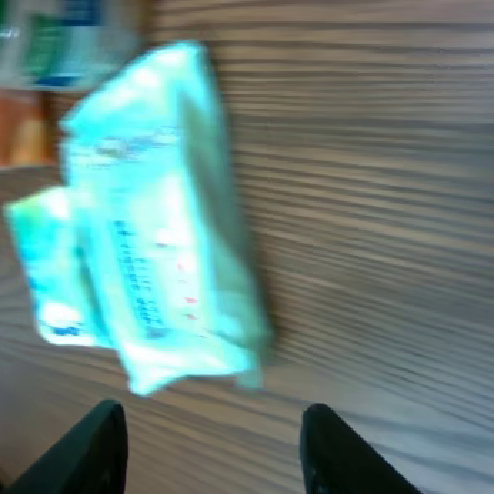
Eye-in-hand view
1. Going by the picture, should the pale teal soft plastic packet at pixel (164, 214) be shifted left or right to make it more off-centre?
left
2. Looking at a transparency of this image from its reverse side, is the pale teal soft plastic packet at pixel (164, 214) to the right or left?
right
